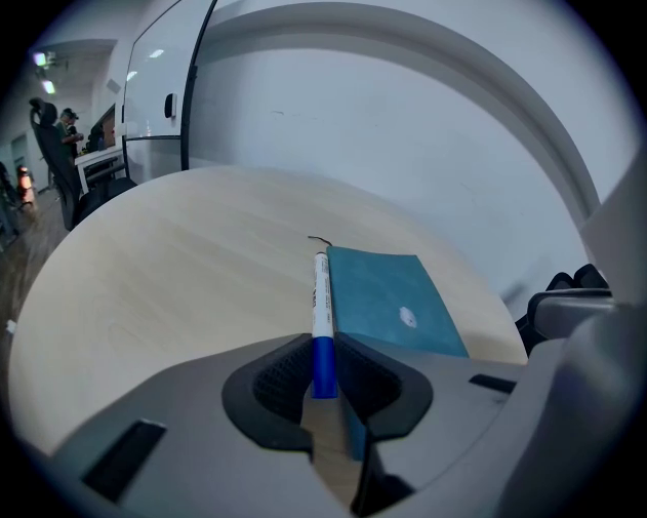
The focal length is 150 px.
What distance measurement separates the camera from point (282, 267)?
0.576 feet

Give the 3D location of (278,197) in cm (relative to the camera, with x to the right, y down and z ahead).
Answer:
(-10.3, -14.1, 33.3)

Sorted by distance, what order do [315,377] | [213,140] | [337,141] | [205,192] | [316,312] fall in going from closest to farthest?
[315,377]
[316,312]
[205,192]
[337,141]
[213,140]

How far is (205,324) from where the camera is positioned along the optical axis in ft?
0.34

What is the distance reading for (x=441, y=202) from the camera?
23.54 inches

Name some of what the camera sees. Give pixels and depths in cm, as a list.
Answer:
- marker [321, 307]: 13.3 cm
- teal notebook [391, 307]: 15.3 cm

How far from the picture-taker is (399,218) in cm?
47.3

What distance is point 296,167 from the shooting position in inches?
28.25

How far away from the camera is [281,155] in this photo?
700mm

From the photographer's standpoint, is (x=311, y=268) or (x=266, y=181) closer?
(x=311, y=268)

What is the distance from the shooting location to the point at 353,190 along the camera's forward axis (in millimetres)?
599

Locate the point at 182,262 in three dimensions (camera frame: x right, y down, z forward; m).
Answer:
(-0.158, 0.003, 0.138)

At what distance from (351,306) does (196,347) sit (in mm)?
138

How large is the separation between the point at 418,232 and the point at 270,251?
44.3cm

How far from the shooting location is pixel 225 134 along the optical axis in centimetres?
69.4

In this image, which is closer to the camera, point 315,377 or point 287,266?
point 315,377

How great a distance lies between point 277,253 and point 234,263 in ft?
0.17

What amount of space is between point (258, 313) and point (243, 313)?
0.01 meters
